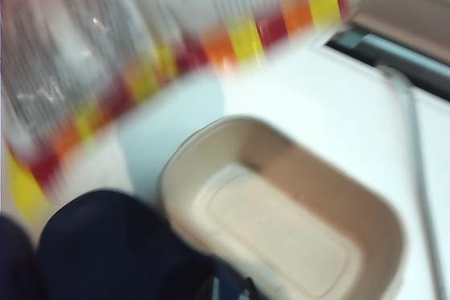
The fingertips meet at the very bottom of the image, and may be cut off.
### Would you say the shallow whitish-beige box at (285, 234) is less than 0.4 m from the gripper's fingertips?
yes

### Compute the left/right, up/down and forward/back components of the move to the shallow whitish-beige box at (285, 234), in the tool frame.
right by 0.025 m, down by 0.140 m and forward by 0.157 m

